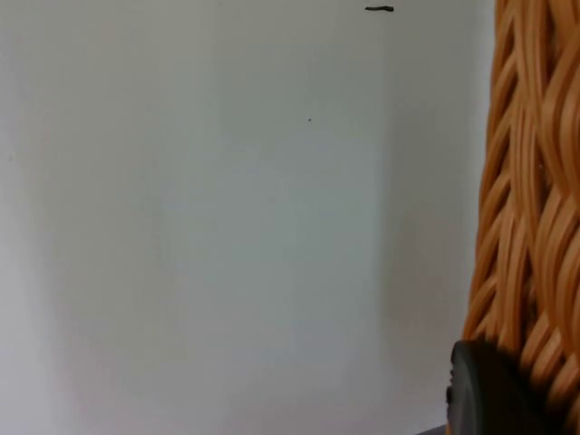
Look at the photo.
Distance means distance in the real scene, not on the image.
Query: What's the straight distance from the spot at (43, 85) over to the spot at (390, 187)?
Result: 162 millimetres
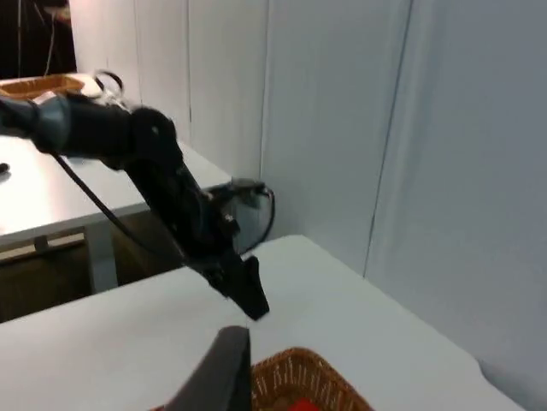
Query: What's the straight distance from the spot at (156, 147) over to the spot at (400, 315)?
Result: 582 millimetres
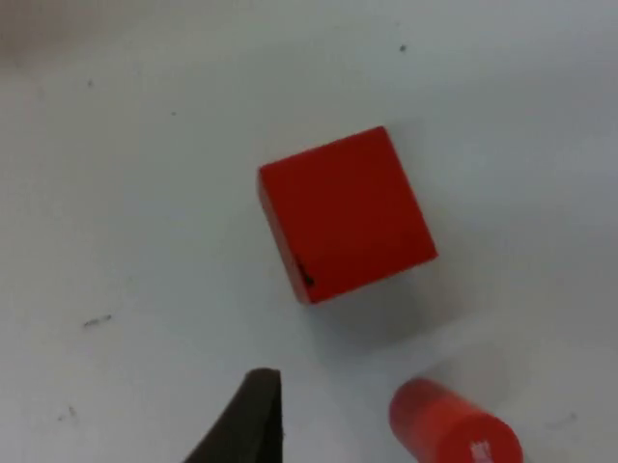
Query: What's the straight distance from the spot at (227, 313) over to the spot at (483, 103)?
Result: 147 millimetres
